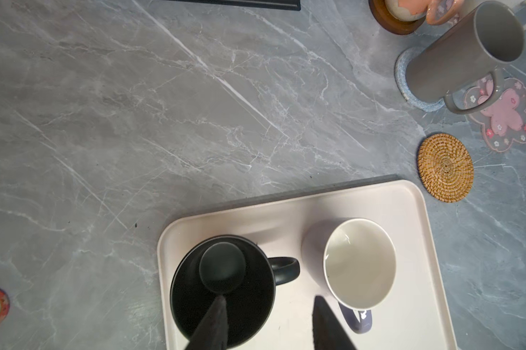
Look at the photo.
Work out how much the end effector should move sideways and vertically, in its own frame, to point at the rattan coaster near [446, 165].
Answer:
right 294 mm, down 77 mm
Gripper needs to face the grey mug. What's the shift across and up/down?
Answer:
right 256 mm, up 75 mm
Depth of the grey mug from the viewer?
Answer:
309 mm
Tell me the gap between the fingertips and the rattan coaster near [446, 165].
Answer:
422 mm
